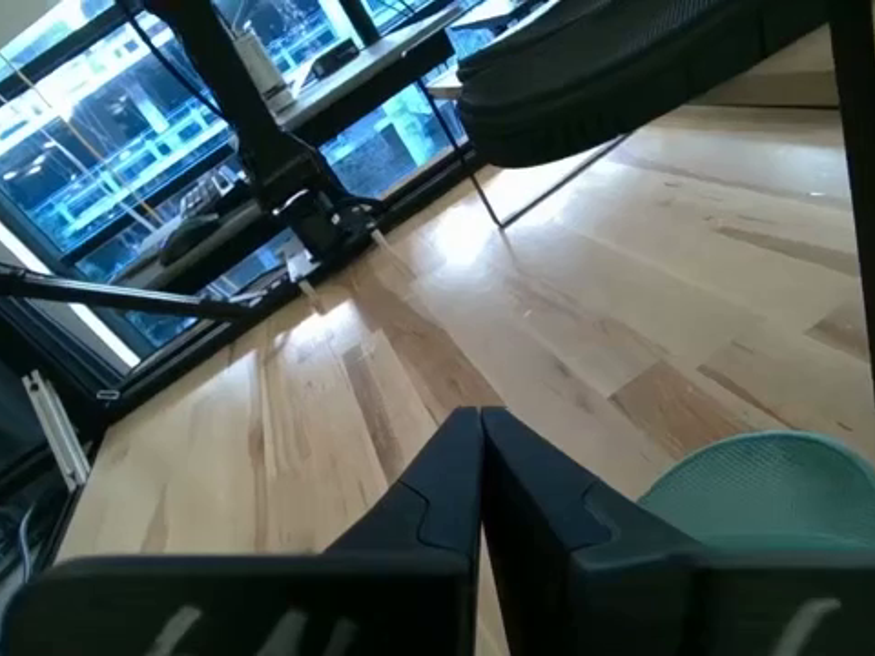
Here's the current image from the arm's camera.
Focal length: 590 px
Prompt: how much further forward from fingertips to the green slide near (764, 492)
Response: 6.2 centimeters

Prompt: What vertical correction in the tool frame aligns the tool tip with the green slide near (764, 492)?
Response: Down: 5.9 centimeters

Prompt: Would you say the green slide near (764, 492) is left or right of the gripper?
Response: Right

